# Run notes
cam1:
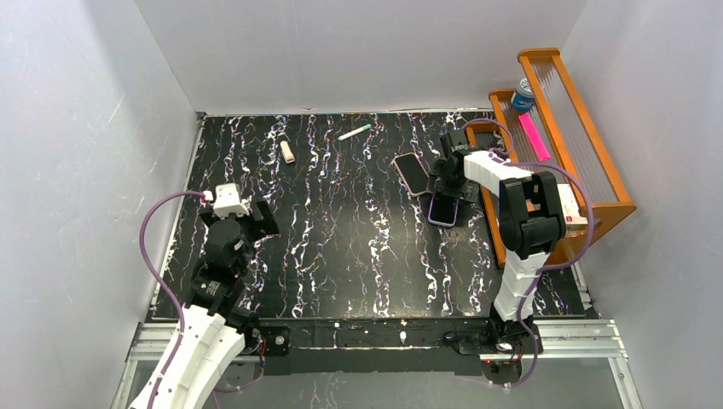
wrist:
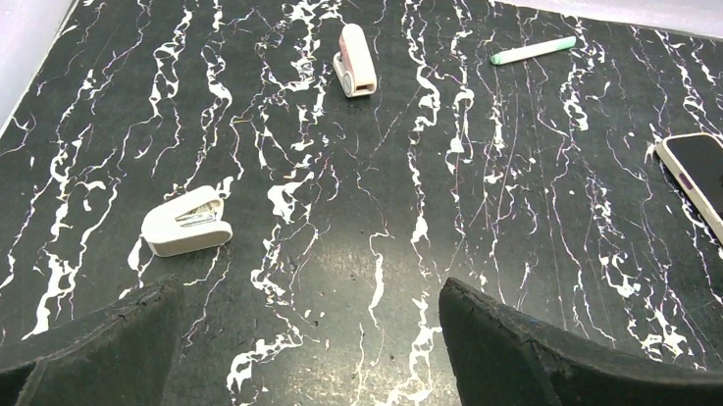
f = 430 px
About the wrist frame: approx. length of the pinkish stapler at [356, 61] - 0.067 m.
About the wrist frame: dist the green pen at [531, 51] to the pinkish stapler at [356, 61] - 0.238 m.
